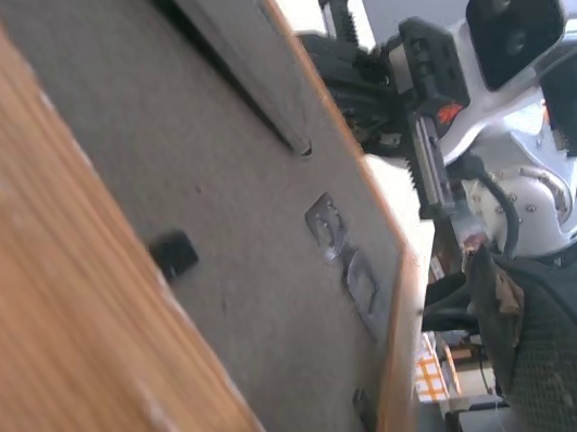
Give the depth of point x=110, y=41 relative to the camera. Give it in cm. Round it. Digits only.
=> 7
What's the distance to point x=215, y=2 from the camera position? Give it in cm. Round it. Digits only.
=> 11
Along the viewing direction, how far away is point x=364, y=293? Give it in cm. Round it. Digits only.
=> 15
